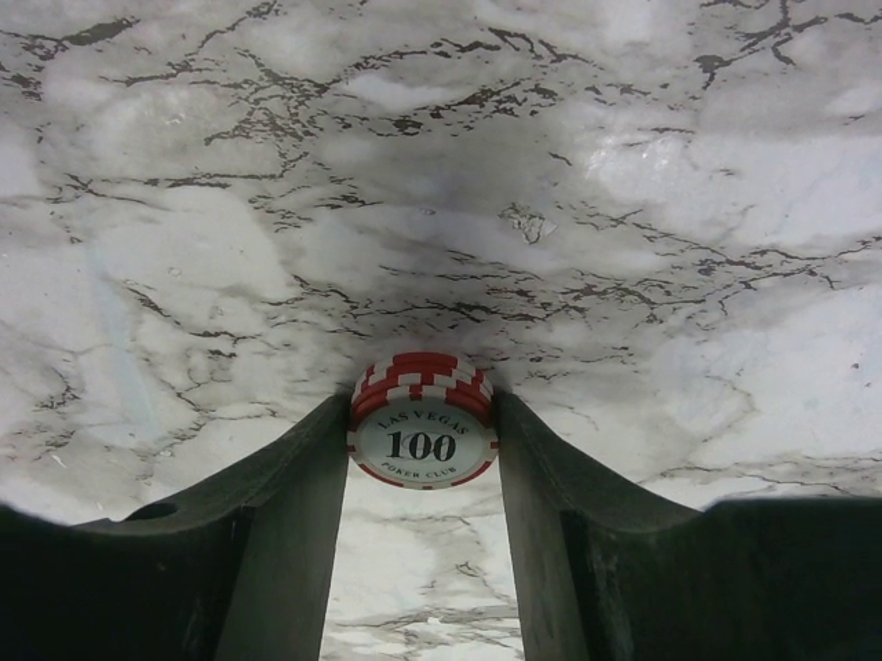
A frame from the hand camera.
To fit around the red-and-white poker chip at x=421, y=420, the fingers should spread 3.6 cm.
